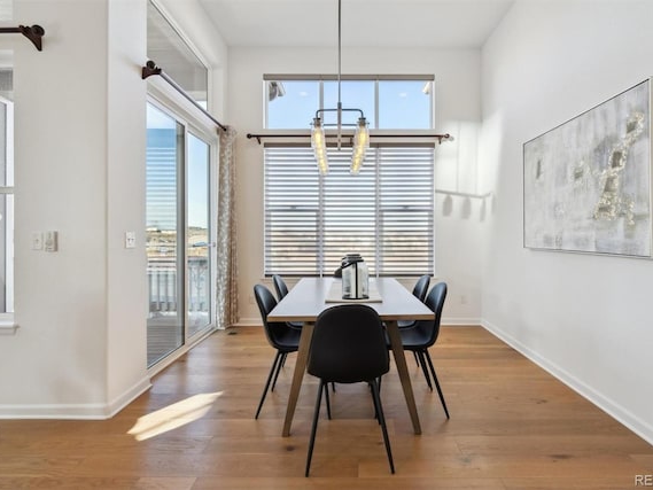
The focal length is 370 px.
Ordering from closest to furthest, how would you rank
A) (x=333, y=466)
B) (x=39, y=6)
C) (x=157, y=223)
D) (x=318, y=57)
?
1. (x=333, y=466)
2. (x=39, y=6)
3. (x=157, y=223)
4. (x=318, y=57)

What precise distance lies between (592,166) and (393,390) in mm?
2186

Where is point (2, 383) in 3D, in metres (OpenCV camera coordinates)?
(-2.12, 0.91, 2.49)

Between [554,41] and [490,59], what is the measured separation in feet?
4.96

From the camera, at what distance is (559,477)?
1.77 meters

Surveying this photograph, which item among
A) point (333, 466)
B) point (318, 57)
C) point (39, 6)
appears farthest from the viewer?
point (318, 57)

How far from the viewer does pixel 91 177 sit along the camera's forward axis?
2460mm

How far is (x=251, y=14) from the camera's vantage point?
4.19m

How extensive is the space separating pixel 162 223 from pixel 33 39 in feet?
5.25

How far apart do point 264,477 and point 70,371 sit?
1542mm

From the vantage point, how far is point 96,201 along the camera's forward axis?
96.9 inches

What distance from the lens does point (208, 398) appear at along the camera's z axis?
2.74m

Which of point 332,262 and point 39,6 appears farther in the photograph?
point 332,262

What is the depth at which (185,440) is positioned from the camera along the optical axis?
2.19 metres

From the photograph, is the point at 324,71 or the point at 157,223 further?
the point at 324,71

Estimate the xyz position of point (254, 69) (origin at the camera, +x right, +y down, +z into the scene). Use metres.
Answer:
(-0.96, -2.34, 4.92)

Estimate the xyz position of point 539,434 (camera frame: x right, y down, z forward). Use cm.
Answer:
(129, 114, 215)

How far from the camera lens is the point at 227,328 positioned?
4.75 metres

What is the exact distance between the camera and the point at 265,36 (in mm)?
4623

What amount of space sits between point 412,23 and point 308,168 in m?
2.14

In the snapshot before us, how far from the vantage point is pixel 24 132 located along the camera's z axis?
246cm

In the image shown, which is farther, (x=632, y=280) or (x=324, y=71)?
(x=324, y=71)

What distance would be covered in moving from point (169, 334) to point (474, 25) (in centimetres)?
487
